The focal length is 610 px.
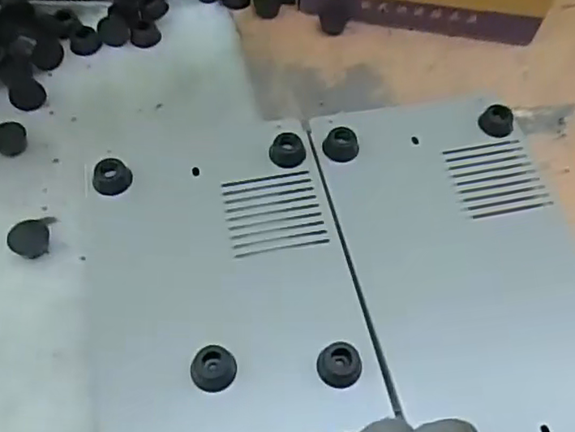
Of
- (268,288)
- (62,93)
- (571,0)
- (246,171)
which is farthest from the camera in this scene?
(571,0)

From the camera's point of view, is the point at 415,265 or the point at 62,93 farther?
the point at 62,93

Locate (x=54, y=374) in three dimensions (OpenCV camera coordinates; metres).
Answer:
(-0.134, 0.091, 0.351)

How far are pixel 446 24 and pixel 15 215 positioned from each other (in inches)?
14.33

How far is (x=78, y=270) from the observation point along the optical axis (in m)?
0.385

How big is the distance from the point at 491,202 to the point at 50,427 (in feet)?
0.986

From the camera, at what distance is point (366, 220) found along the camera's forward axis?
0.395 metres

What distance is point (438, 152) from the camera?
0.426m

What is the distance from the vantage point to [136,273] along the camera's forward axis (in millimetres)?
377

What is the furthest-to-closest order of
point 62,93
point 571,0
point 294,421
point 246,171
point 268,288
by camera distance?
point 571,0, point 62,93, point 246,171, point 268,288, point 294,421

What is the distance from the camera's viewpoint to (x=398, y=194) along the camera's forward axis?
0.407 metres

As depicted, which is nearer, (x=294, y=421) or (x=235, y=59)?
(x=294, y=421)

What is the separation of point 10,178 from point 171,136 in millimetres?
114

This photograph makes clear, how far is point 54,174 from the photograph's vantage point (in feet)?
1.397

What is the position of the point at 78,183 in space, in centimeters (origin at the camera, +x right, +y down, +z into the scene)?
(-14.2, -2.2, 41.3)

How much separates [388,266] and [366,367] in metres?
0.068

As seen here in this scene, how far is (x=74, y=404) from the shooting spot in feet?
1.117

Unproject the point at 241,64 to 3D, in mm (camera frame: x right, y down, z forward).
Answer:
(-37, -121, 485)

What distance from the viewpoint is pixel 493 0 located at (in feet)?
1.595

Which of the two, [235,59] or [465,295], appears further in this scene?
[235,59]

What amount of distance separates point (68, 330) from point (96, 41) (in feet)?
0.792

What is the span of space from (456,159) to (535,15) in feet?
0.529

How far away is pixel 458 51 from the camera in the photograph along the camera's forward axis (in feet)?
1.675
